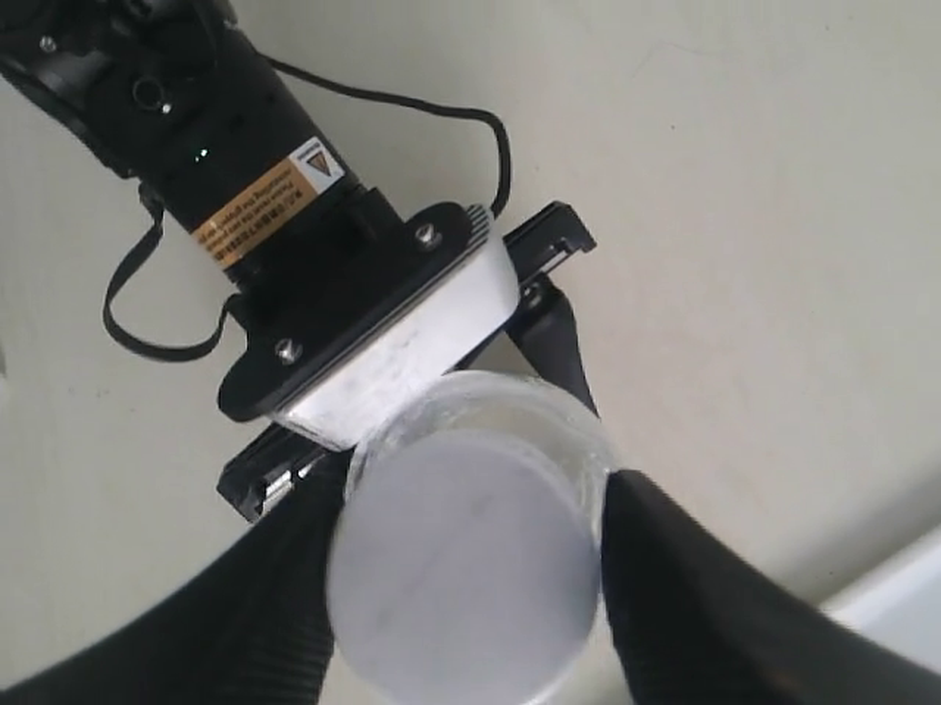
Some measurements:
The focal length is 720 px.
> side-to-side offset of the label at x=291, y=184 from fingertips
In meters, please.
0.057 left
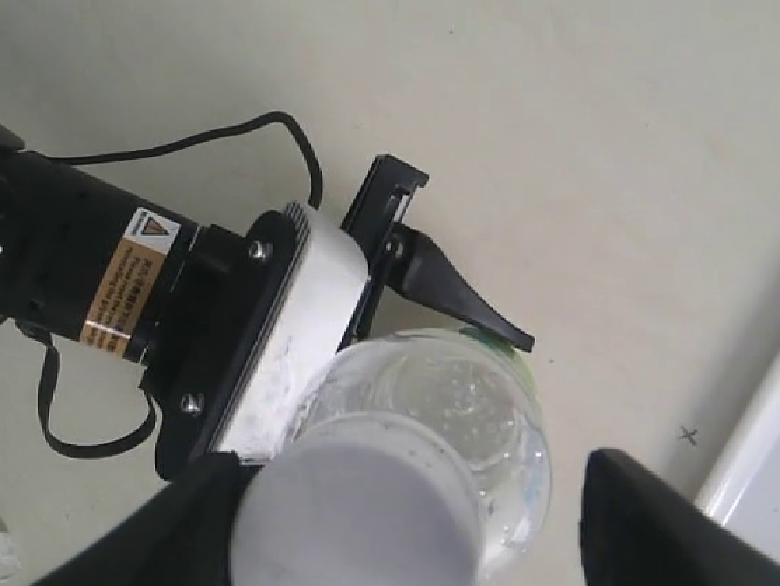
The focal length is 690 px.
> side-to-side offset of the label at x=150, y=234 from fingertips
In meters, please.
0.090 left
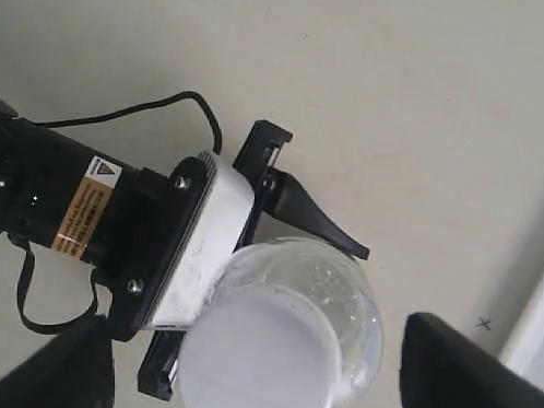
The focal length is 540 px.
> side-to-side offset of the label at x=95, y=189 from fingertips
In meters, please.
0.078 left
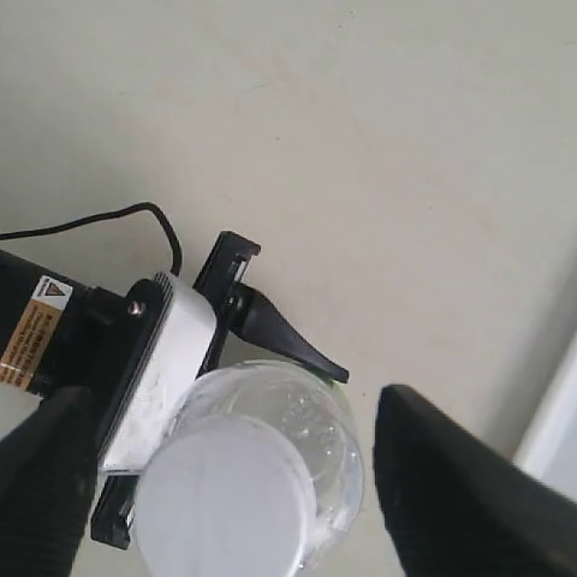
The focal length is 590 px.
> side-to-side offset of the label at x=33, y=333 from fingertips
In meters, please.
0.088 left
